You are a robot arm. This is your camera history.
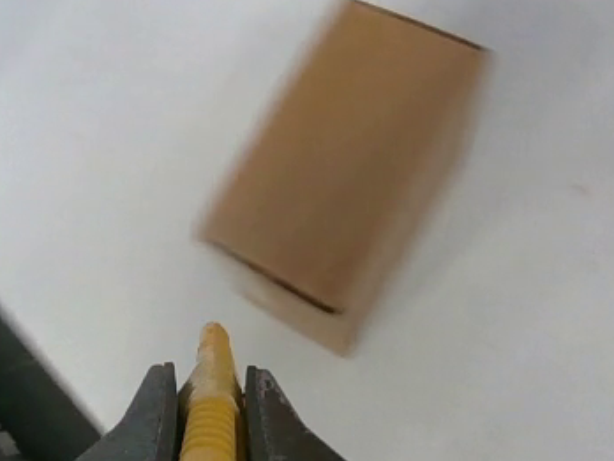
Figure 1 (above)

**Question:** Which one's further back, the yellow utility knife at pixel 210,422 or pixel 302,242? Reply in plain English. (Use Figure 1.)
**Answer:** Measured from the camera, the farther of the yellow utility knife at pixel 210,422 and pixel 302,242 is pixel 302,242.

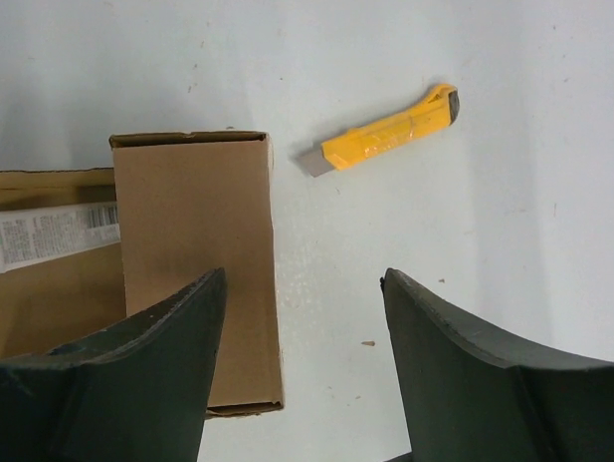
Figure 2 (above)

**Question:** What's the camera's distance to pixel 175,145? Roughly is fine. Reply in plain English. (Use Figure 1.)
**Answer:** The z-distance from the camera to pixel 175,145 is 382mm.

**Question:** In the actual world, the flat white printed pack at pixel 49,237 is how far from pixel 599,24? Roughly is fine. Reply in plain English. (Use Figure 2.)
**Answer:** The actual distance between the flat white printed pack at pixel 49,237 and pixel 599,24 is close to 503mm.

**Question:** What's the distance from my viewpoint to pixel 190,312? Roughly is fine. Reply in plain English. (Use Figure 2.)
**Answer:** From the lens, pixel 190,312 is about 107mm away.

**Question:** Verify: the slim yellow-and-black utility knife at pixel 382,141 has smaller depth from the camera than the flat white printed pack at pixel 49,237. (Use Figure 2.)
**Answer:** No.

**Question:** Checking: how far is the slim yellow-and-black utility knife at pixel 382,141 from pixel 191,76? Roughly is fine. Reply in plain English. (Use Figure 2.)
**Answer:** Measured point to point, the slim yellow-and-black utility knife at pixel 382,141 and pixel 191,76 are 136mm apart.

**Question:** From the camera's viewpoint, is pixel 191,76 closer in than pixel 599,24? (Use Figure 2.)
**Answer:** Yes.

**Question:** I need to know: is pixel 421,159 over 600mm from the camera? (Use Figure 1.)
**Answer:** No.

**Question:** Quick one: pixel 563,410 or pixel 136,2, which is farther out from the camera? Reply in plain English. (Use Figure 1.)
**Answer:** Out of pixel 136,2 and pixel 563,410, the one further from the camera is pixel 136,2.

